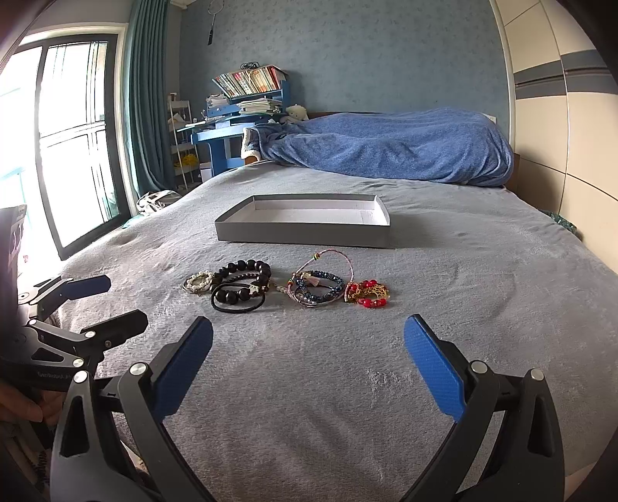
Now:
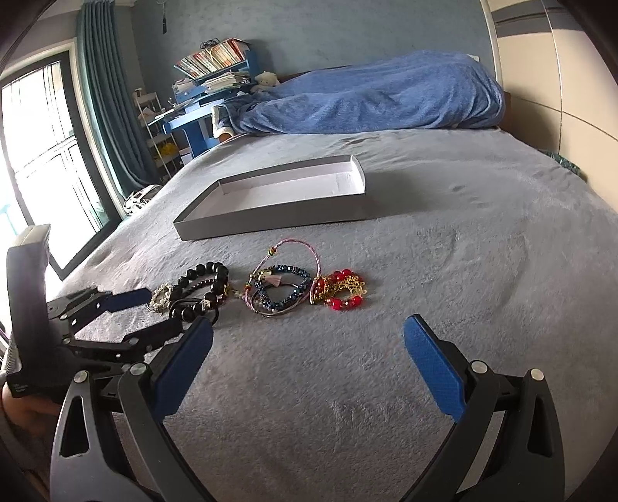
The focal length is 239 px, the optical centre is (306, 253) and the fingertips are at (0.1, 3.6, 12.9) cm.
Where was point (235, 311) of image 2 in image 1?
[276, 300]
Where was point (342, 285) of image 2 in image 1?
[371, 290]
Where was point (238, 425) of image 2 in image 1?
[285, 386]
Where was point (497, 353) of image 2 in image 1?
[490, 346]
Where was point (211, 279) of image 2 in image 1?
[252, 273]
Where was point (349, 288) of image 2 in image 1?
[376, 293]
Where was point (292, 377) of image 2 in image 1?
[333, 350]
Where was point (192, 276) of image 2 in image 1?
[232, 269]
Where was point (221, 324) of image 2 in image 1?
[264, 309]
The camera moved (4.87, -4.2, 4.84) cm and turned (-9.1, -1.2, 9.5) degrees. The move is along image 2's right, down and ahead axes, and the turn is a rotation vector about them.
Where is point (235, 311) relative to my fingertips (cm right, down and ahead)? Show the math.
Match in image 1: (276, 300)
Lens distortion: too large to triangulate
Depth ≈ 22.0 cm
Right of the camera ≈ -6.9 cm
Down from the camera ≈ 5.7 cm
From the fingertips = (right, down, depth) - fingertips = (-6.9, 5.7, 22.0) - (0.1, 3.6, 12.9) = (-7.0, 2.1, 9.1) cm
Is that point where the fingertips would close? no
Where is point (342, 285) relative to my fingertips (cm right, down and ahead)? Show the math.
Match in image 1: (371, 290)
Lens distortion: small
Without the rotation = (371, 290) rotated by (9.1, 1.2, -9.5) degrees = (378, 240)
Disparity in y = 240 - 285 = -45 px
Pixels from centre = 240 - 253 = -13 px
Depth = (focal length · move down - pixels from centre · move ahead) / disparity = (239 · (-4.2) - (-13) · 4.84) / (-45) = (-1003.8 - (-62.92)) / (-45) = -940.88 / (-45) = 20.9 cm
Right of the camera = (x - centre x) · depth / focal length = (342 - 306) · 20.9 / 239 = 3.1 cm
Down from the camera = (y - centre y) · depth / focal length = (285 - 253) · 20.9 / 239 = 2.8 cm
From the fingertips = (right, down, depth) - fingertips = (3.1, 2.8, 20.9) - (0.1, 3.6, 12.9) = (3.0, -0.8, 8.0) cm
Is that point where the fingertips would close? no
